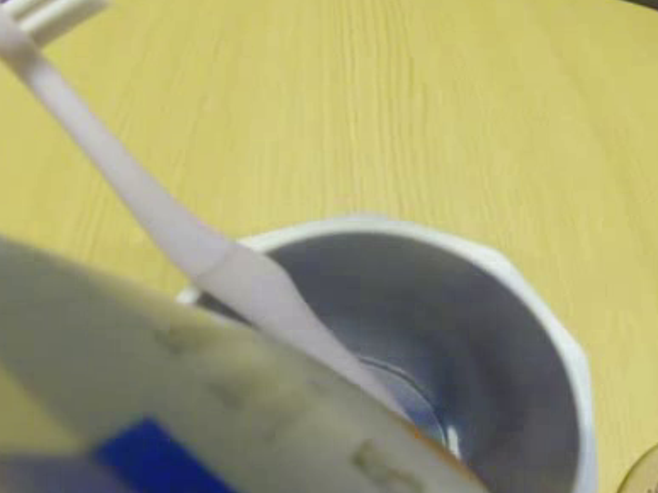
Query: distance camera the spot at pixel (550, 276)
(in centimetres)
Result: About 23.9 cm.
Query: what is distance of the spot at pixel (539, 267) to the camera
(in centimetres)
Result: About 24.1 cm.
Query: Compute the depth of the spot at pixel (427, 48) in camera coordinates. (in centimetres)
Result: About 33.2 cm.
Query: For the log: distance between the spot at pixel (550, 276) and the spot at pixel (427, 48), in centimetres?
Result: About 19.2 cm.
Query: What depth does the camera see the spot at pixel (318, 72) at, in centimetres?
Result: About 31.0 cm.
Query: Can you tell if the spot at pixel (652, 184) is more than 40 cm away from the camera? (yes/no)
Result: No.
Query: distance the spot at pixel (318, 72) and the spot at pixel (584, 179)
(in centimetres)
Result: About 16.5 cm.
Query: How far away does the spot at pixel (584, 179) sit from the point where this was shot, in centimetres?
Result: About 27.6 cm.
